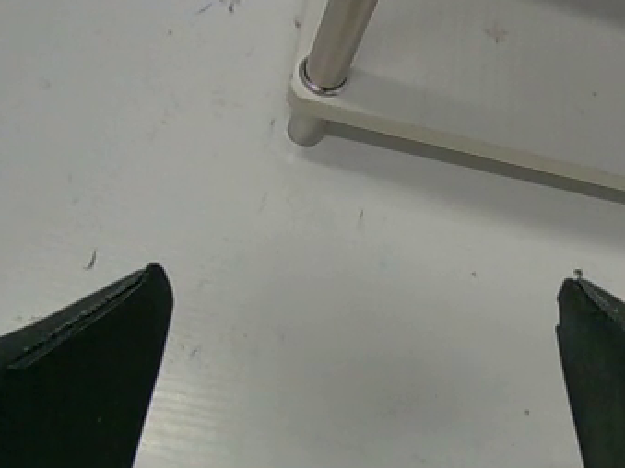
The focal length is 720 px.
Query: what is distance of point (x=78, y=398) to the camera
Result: Somewhere near 11.3 centimetres.
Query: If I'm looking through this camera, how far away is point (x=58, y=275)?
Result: I'd estimate 42.5 centimetres.
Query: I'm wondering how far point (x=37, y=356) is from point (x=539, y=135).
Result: My estimate is 39.8 centimetres.
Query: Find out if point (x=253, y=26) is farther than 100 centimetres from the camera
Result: No
